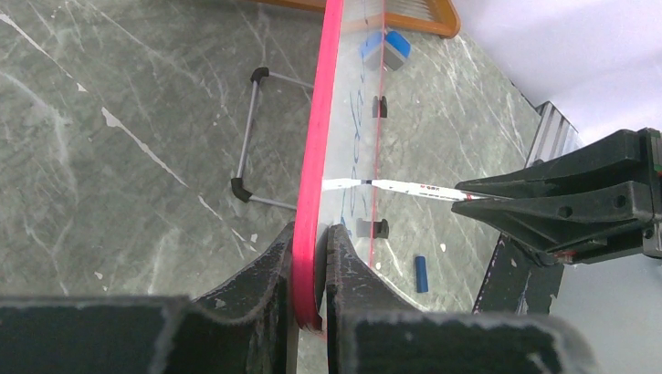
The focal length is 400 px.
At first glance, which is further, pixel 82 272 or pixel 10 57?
pixel 10 57

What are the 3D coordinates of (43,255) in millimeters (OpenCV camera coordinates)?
(-207, 50, 281)

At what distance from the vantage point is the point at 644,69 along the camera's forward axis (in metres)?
0.667

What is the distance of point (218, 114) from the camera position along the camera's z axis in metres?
0.396

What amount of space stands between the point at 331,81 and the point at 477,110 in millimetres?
569

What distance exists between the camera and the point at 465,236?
1.694ft

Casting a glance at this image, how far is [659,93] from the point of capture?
678 millimetres

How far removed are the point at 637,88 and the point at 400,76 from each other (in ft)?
1.507

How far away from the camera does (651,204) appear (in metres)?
0.220

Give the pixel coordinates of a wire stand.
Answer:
(248, 137)

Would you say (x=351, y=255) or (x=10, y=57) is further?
(x=10, y=57)

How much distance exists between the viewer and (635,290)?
2.272ft

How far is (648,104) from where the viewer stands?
69.7cm

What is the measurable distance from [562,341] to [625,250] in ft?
0.894

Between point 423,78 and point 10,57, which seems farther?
point 423,78

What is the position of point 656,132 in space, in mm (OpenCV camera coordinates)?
(199, -33, 237)

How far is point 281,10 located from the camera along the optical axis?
1.631ft

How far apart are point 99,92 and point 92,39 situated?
57mm
